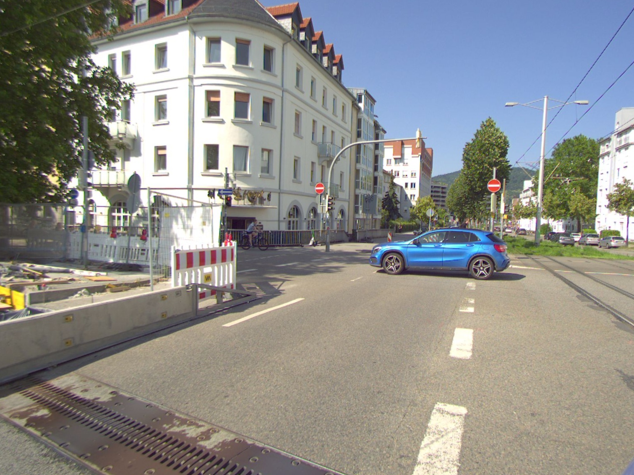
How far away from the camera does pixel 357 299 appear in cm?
839

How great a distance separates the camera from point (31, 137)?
42.1ft

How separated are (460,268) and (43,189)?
44.7 ft

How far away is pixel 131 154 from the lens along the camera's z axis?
30533 mm

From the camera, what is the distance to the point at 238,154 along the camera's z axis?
92.9ft

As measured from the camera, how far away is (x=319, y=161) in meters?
36.3

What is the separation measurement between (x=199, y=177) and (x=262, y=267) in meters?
15.3

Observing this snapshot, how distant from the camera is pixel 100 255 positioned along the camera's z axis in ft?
46.1

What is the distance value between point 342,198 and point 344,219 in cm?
285

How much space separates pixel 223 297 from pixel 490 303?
518 cm

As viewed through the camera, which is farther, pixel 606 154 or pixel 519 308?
pixel 606 154

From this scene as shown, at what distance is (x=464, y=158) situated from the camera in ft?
110

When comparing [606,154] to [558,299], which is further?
[606,154]

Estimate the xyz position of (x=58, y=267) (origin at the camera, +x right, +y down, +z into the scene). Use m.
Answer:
(-6.88, 0.76, 11.27)

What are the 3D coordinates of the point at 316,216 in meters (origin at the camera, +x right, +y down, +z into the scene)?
(-0.06, -1.76, 37.17)

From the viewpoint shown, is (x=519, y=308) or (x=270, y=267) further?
(x=270, y=267)

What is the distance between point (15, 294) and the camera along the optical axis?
7896 mm

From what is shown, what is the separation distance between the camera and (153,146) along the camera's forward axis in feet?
97.0

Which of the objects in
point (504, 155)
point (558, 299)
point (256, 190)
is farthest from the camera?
point (504, 155)

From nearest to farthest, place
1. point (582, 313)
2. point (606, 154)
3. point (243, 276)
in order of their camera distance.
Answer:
point (582, 313) → point (243, 276) → point (606, 154)

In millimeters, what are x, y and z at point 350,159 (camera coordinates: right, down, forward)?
(3614, -8139, 44905)

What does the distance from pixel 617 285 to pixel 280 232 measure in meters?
17.6

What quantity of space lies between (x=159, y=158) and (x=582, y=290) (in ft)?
90.0
